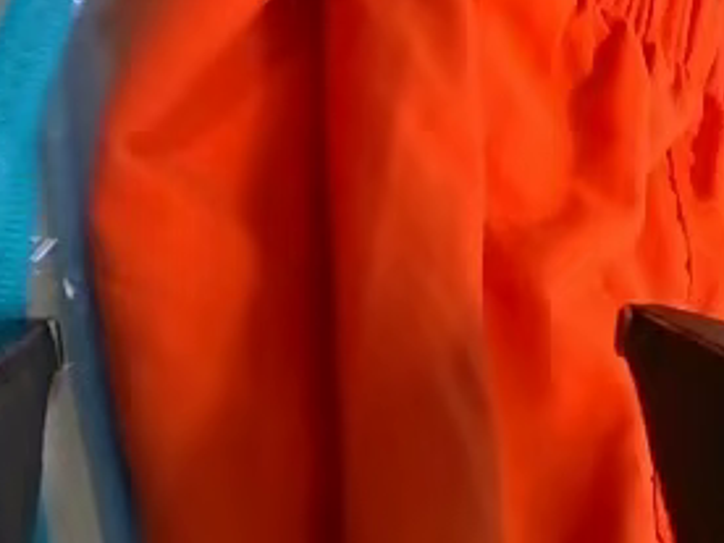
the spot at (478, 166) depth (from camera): 114 mm.
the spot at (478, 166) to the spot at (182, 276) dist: 35 mm.
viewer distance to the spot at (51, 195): 102 mm.
